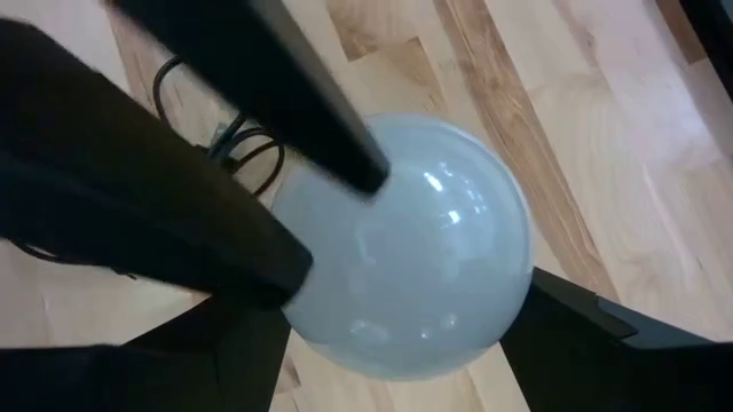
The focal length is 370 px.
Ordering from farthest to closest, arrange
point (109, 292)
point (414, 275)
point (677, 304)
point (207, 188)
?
point (109, 292) → point (677, 304) → point (414, 275) → point (207, 188)

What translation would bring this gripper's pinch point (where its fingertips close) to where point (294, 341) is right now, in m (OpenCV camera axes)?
(-0.051, 0.061, 0.107)

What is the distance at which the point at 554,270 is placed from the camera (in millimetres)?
209

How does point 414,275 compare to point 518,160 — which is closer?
point 414,275

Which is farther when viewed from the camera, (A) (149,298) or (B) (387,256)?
(A) (149,298)

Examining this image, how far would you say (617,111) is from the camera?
8.48 inches

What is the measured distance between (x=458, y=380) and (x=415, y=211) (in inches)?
6.81

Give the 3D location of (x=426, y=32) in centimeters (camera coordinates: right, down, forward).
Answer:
(3.8, -10.6, 22.9)

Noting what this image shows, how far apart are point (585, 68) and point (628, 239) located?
103 mm

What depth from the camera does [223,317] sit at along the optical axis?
0.219 ft

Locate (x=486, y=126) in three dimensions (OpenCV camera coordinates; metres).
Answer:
(0.072, -0.046, 0.220)

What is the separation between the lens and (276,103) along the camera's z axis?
0.130 ft

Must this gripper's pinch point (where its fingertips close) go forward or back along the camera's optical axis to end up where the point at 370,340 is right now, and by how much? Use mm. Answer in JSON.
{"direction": "back", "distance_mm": 39}

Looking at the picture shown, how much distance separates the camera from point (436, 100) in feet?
0.735

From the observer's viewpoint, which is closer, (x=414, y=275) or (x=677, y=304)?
(x=414, y=275)

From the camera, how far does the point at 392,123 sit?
7.9 centimetres

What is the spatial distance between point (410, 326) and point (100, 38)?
28.9 cm

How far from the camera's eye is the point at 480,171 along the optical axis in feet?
0.250

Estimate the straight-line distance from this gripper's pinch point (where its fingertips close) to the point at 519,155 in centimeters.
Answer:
14.2

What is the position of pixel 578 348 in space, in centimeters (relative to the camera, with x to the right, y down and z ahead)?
(3.9, 2.6, 6.8)

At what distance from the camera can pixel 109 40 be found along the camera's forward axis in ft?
0.805

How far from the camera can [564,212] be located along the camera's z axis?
21.2cm

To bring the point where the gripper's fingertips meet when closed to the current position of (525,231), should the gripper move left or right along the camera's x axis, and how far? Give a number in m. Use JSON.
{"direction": "right", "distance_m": 0.023}

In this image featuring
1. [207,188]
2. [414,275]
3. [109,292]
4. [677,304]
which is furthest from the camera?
[109,292]

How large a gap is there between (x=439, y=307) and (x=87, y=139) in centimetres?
5.9

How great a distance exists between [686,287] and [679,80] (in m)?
0.119
